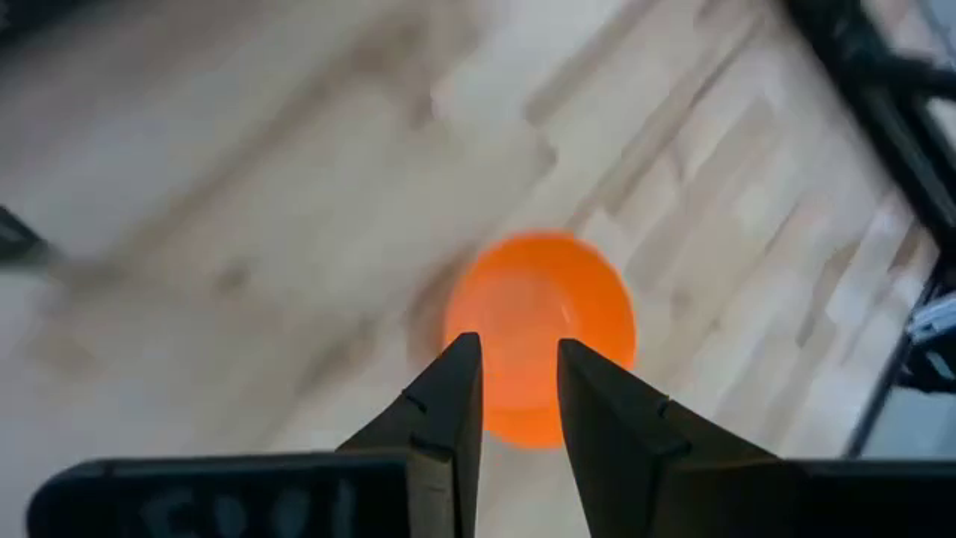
Operator: Left/right offset of the orange bowl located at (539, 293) with respect to the end effector?
A) 0.03 m to the right
B) 0.03 m to the left
Robot: A
Operator: If I'm looking through this camera, how far away is the orange bowl?
A) 0.31 m
B) 1.51 m
C) 0.69 m
D) 0.14 m
Robot: A
